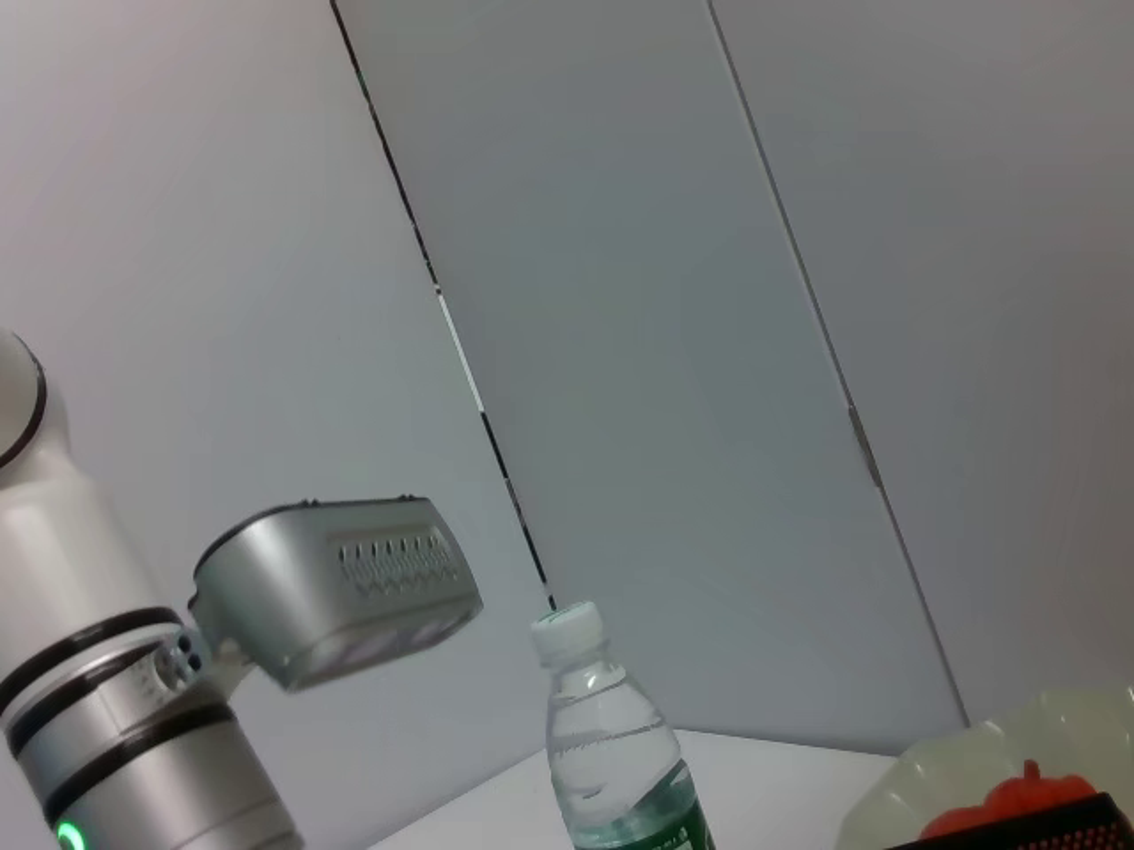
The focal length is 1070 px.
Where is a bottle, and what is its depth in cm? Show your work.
Position in the image: (621, 774)
Opposite edges: (550, 759), (663, 720)
Size in pixels = sqrt((663 - 550)^2 + (759 - 720)^2) = 120 px
Actual size ≈ 5.2 cm
Distance from the camera = focal length * actual size / size in pixels = 1070 * 5.2 / 120 = 46.4 cm
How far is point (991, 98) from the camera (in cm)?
47.8
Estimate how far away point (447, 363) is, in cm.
92.9
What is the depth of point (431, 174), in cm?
88.1
